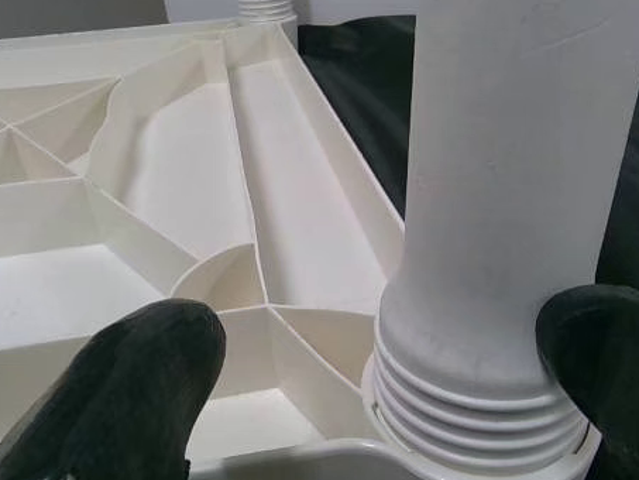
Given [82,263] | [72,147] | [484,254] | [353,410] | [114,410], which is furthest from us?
[72,147]

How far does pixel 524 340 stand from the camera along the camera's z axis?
0.323 feet

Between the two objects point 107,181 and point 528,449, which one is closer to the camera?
point 528,449

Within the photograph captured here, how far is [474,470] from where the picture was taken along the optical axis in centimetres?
10.7

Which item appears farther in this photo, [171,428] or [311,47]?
[311,47]

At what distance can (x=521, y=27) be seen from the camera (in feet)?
0.258

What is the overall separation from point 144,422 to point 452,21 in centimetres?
7.0

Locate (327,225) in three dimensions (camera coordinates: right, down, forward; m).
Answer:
(0.004, -0.006, 0.249)

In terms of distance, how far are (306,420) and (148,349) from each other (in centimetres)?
9.2

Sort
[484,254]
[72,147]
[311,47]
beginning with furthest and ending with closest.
[311,47]
[72,147]
[484,254]

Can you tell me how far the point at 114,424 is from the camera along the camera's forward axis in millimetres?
64

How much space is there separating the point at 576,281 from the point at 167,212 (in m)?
0.203

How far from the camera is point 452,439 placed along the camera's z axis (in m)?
0.106

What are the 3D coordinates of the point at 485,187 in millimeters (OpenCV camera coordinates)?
(27, -8, 90)

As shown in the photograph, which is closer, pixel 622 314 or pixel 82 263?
pixel 622 314

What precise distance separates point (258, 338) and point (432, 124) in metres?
0.091

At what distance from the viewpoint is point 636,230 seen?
0.727 feet

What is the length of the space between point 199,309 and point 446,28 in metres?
0.059

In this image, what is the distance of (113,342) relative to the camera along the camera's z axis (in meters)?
0.075

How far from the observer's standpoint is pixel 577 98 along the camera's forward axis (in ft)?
0.269

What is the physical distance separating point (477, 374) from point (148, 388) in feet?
0.191

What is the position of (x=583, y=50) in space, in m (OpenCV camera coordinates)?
(0.037, -0.027, 0.079)

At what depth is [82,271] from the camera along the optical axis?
0.234 m
